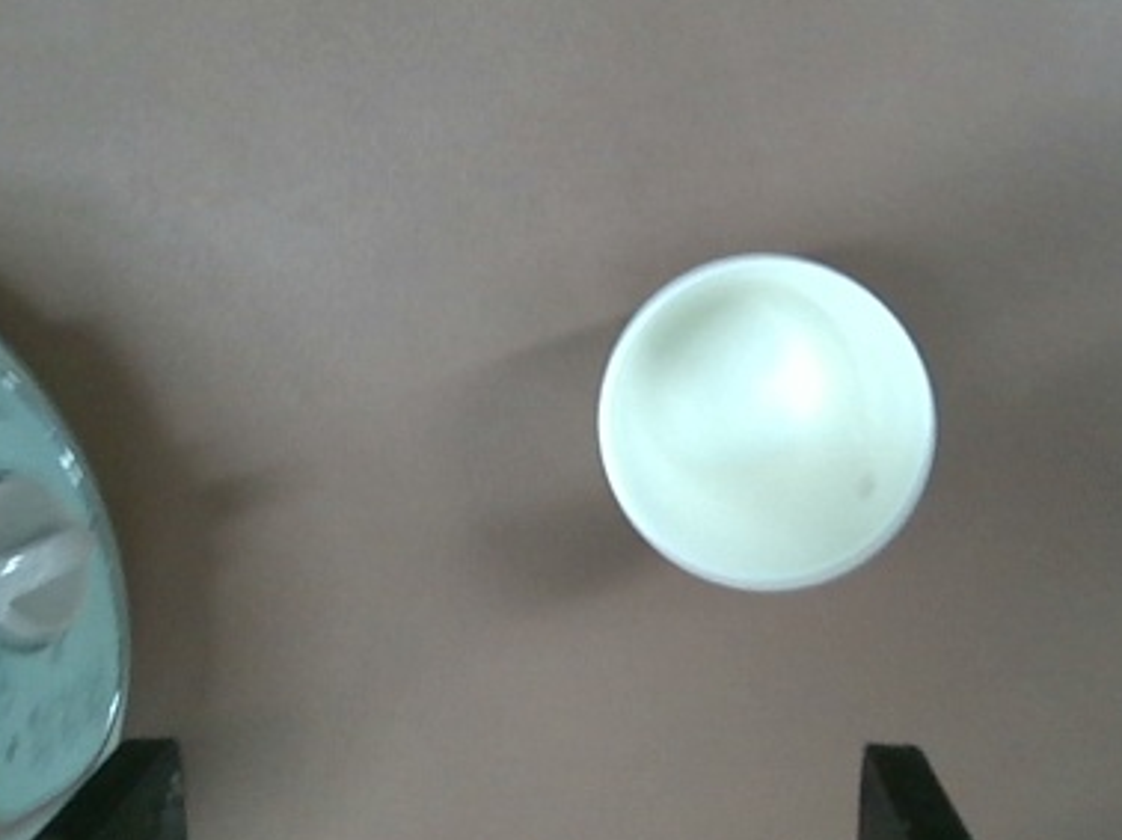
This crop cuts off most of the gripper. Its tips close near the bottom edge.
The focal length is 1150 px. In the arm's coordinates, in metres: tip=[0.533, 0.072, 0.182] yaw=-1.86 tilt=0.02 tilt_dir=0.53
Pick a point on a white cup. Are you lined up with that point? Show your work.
White cup: pixel (767, 402)
Going straight down, the gripper lands at: (568, 529)
Offset right in the picture ≈ 0.055 m
Offset up in the picture ≈ 0.042 m
Picture right, in the arm's axes = (cos(yaw), sin(yaw)) = (cos(-1.86), sin(-1.86)) = (-0.285, -0.958)
Picture up, in the arm's axes = (-sin(yaw), cos(yaw)) = (0.958, -0.285)
Move = offset right · picture right + offset up · picture up = 0.055 · (-0.285, -0.958) + 0.042 · (0.958, -0.285) = (0.025, -0.065) m
Target = tip + move = (0.533, 0.072) + (0.025, -0.065) = (0.558, 0.007) m
Length of the move = √(0.025² + (-0.065)²) = 0.070 m
Lined up (within 0.02 m)? 0.070 ≥ 0.02, so no
